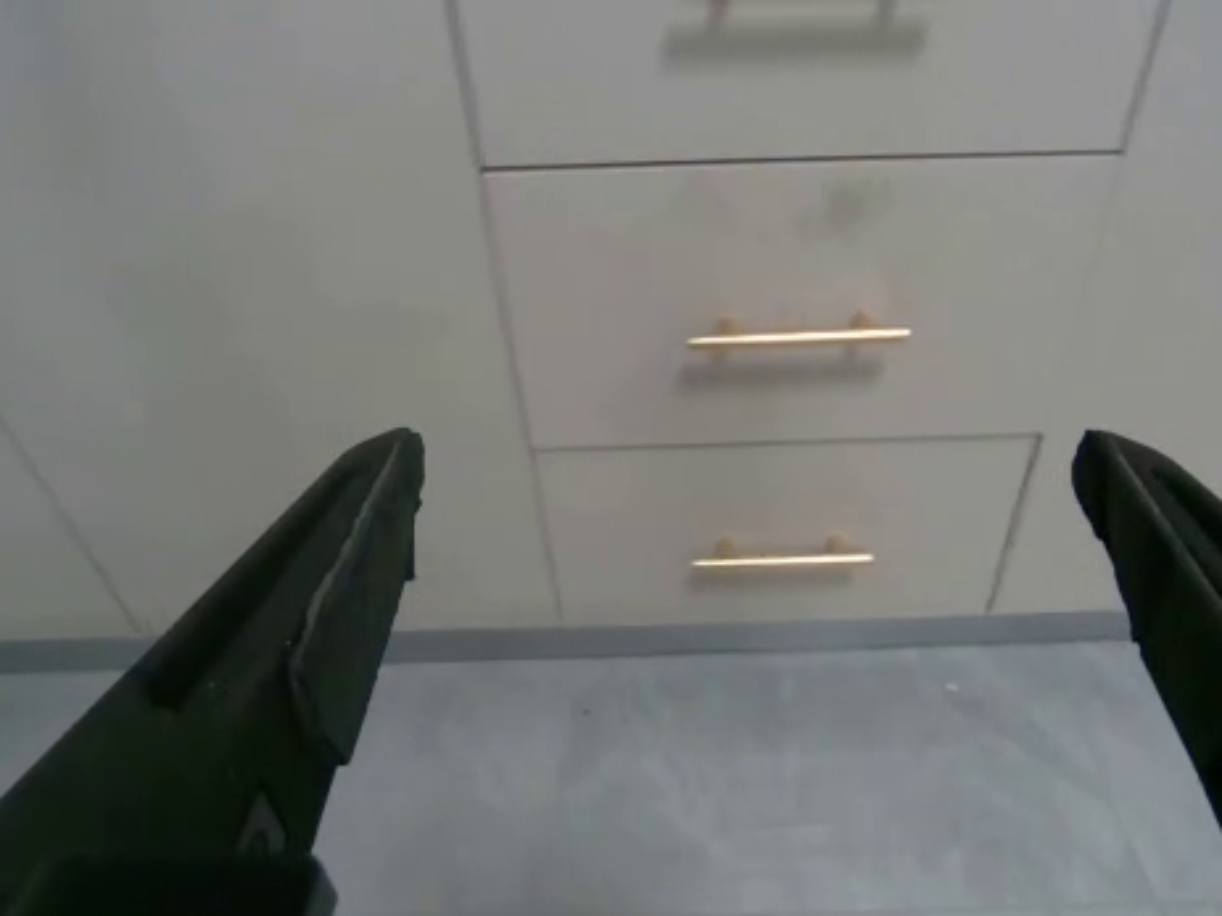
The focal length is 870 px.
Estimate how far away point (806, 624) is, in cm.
88.7
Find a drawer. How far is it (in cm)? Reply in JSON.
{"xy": [914, 500], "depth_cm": 71.4}
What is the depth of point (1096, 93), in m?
0.52
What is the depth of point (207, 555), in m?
0.74
